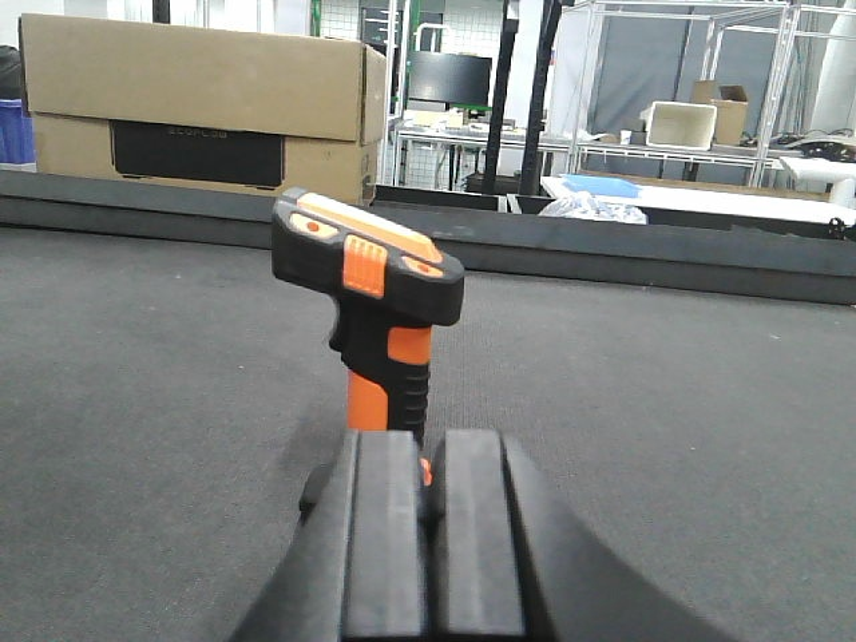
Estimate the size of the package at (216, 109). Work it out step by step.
Real span ≈ 49.7 cm
Edge pixels: (26, 93), (383, 124)
Span in the image = √((383 − 26)² + (124 − 93)²) = 358 px
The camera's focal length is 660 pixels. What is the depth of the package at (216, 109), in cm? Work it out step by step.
Distance from the camera = focal length × real span / span in the image = 660 × 49.7 / 358 = 91.6 cm
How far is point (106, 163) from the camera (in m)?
0.95
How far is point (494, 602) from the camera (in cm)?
7.7
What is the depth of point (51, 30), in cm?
89.4
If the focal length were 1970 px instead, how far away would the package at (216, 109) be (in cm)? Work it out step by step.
Distance from the camera = focal length × real span / span in the image = 1970 × 49.7 / 358 = 273.5 cm
